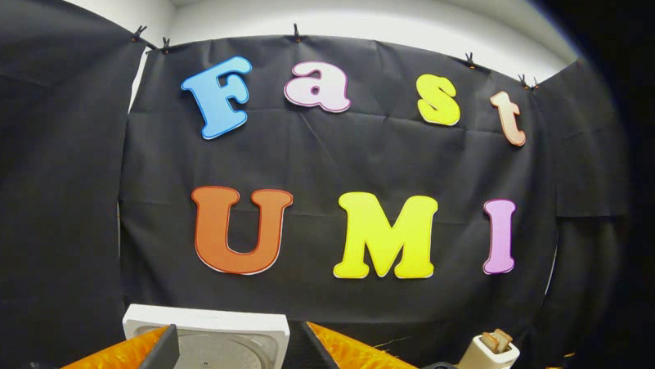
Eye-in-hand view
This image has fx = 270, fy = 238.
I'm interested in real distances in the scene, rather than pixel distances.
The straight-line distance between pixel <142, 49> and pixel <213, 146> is 59 centimetres.
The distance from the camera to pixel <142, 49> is 71 centimetres.
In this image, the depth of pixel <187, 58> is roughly 79 centimetres.
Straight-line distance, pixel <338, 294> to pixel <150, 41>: 129 centimetres.
